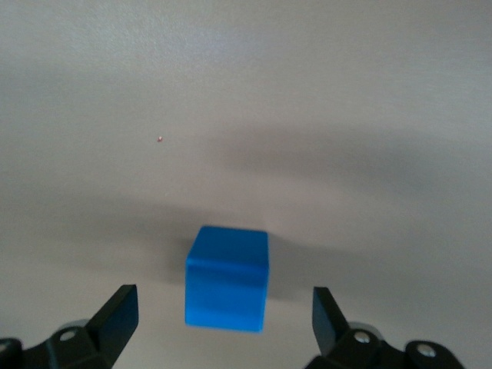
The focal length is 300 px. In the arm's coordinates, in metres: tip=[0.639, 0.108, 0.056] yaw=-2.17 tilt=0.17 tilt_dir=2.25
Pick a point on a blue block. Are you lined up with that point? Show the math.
Blue block: at (227, 278)
Where the gripper would land: (230, 280)
Offset right in the picture ≈ -0.001 m
Offset up in the picture ≈ 0.001 m
Picture right, in the arm's axes = (cos(yaw), sin(yaw)) = (cos(-2.17), sin(-2.17)) = (-0.564, -0.826)
Picture up, in the arm's axes = (-sin(yaw), cos(yaw)) = (0.826, -0.564)
Move = offset right × picture right + offset up × picture up = -0.001 × (-0.564, -0.826) + 0.001 × (0.826, -0.564) = (0.001, 0.000) m
New position = tip + move = (0.639, 0.108) + (0.001, 0.000) = (0.640, 0.108) m
Distance to move = √(0.001² + 0.000²) = 0.001 m
Lined up (within 0.02 m)? 0.001 < 0.02, so yes
